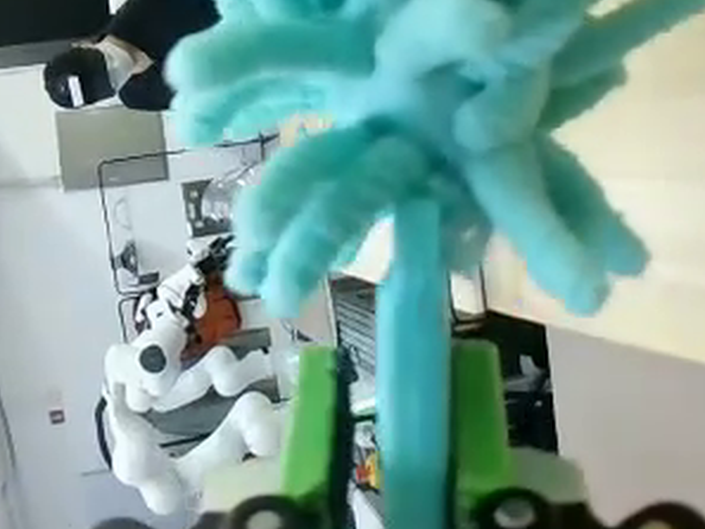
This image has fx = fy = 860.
Looking at the spot at pixel x=680, y=406 and the spot at pixel x=537, y=511, what sits nearer the lens is the spot at pixel x=537, y=511.
Looking through the camera, the spot at pixel x=81, y=304 is about five hundred sixty-five centimetres away.
From the viewpoint of this photo, the spot at pixel x=238, y=107 is twelve centimetres away.
Along the camera's viewing axis, the spot at pixel x=98, y=145 is five hundred fifty-eight centimetres out.
From the lens, the spot at pixel x=513, y=371 is about two hundred sixty-one centimetres away.
The segment joining the spot at pixel x=81, y=304 and the spot at pixel x=537, y=511 has a length of five hundred eighty-six centimetres.
The camera depth at the spot at pixel x=613, y=181 is twenty-seven centimetres.
